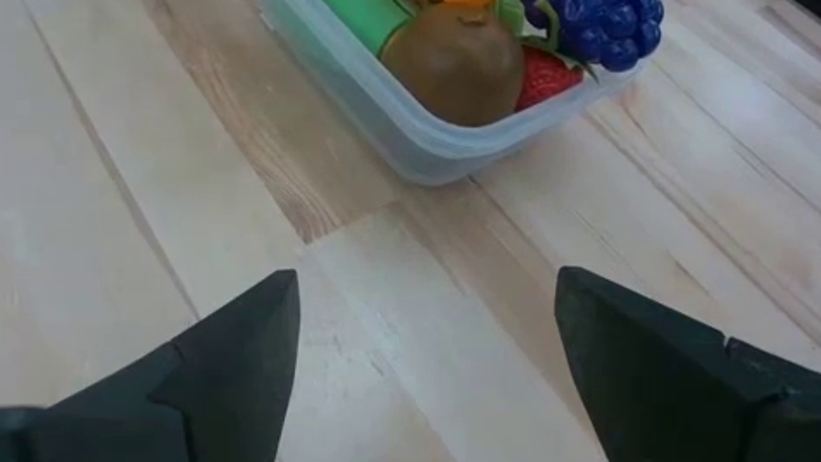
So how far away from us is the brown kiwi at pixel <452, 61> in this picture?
The camera is 7.3 inches from the brown kiwi at pixel <452, 61>.
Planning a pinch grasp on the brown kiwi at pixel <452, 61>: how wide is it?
My estimate is 1.9 inches.
